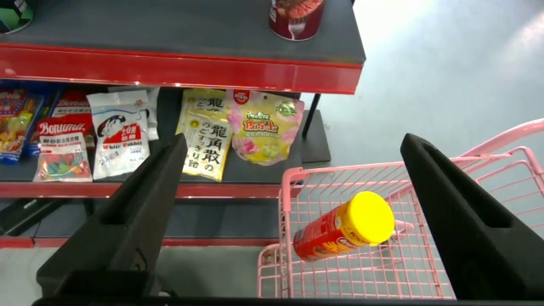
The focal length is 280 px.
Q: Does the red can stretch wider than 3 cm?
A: Yes
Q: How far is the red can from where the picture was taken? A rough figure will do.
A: 38 cm
